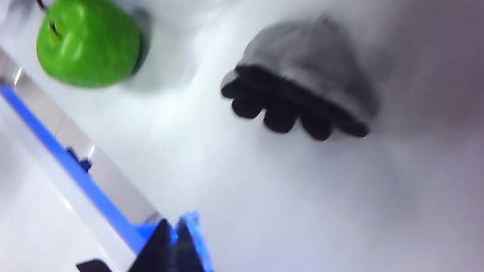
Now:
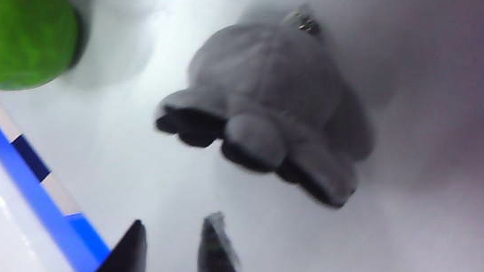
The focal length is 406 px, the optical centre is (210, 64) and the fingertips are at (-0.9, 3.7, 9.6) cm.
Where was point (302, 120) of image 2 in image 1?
[332, 77]
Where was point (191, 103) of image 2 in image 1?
[256, 64]
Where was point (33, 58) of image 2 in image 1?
[112, 61]
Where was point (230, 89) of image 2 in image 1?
[279, 58]
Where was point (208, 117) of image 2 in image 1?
[267, 75]
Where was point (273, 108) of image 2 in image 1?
[310, 69]
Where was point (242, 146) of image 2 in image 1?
[290, 93]
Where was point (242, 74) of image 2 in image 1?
[287, 49]
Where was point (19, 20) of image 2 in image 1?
[105, 30]
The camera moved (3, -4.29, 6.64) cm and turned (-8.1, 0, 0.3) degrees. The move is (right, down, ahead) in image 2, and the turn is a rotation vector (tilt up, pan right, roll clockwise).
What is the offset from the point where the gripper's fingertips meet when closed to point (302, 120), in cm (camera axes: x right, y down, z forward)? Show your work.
Same point in image 1: (332, 77)
Lens distortion: small
Without the rotation = (332, 77) rotated by (8.1, 0, -0.3) degrees = (333, 19)
Shift in y = 19 - 120 = -101 px
Pixels from centre = 19 - 64 = -45 px
Depth = (focal length * move down - pixels from centre * move ahead) / shift = (406 * (-4.29) - (-45) * 6.64) / (-101) = (-1741.74 - (-298.8)) / (-101) = -1442.94 / (-101) = 14.3 cm
Right of the camera = (x - centre x) * depth / focal length = (302 - 210) * 14.3 / 406 = 3.2 cm
Down from the camera = (y - centre y) * depth / focal length = (120 - 64) * 14.3 / 406 = 2.0 cm
Offset = (right, down, depth) - fingertips = (3.2, 2.0, 14.3) - (-0.9, 3.7, 9.6) = (4.1, -1.7, 4.7) cm
Is that point where the fingertips would close? no
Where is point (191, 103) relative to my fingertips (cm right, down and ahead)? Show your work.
Same point in image 1: (256, 64)
Lens distortion: small
Without the rotation = (256, 64) rotated by (8.1, 0, -0.3) degrees = (256, 6)
Shift in y = 6 - 103 = -97 px
Pixels from centre = 6 - 64 = -58 px
Depth = (focal length * move down - pixels from centre * move ahead) / shift = (406 * (-4.29) - (-58) * 6.64) / (-97) = (-1741.74 - (-385.12)) / (-97) = -1356.62 / (-97) = 14.0 cm
Right of the camera = (x - centre x) * depth / focal length = (191 - 210) * 14.0 / 406 = -0.7 cm
Down from the camera = (y - centre y) * depth / focal length = (103 - 64) * 14.0 / 406 = 1.3 cm
Offset = (right, down, depth) - fingertips = (-0.7, 1.3, 14.0) - (-0.9, 3.7, 9.6) = (0.2, -2.4, 4.4) cm
Is that point where the fingertips would close? no
